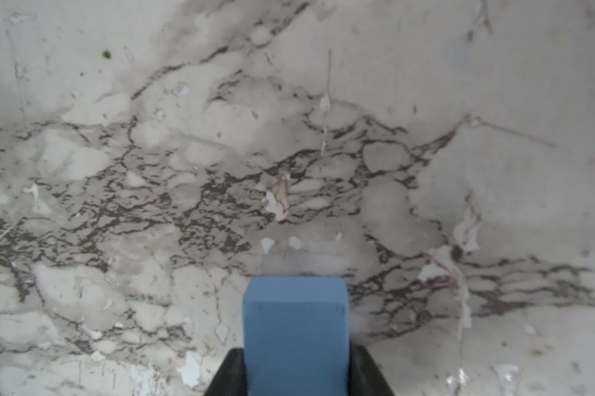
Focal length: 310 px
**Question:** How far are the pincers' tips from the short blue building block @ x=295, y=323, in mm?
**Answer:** 22 millimeters

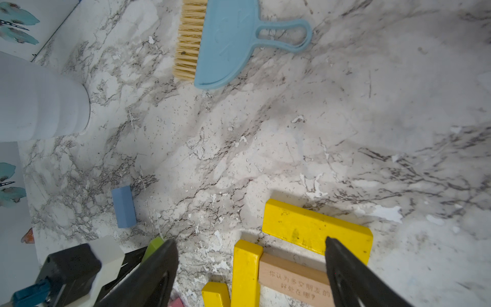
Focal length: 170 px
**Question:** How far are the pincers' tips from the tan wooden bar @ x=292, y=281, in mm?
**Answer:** 107 millimeters

